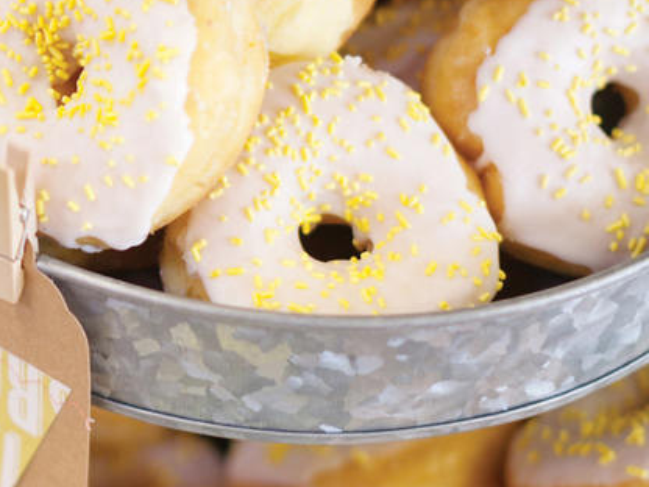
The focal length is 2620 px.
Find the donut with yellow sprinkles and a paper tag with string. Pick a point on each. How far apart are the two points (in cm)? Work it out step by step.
Donut with yellow sprinkles: at (339, 205), depth ≈ 63.2 cm
Paper tag with string: at (13, 362), depth ≈ 62.0 cm
Offset in the image plane ≈ 8.6 cm
Depth offset = 63.2 − 62.0 = 1.2 cm
Distance = √(offset in the image plane² + depth offset²) = √(8.6² + 1.2²) = 8.7 cm
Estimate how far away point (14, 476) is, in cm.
63.8
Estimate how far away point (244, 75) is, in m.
0.603
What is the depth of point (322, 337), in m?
0.583
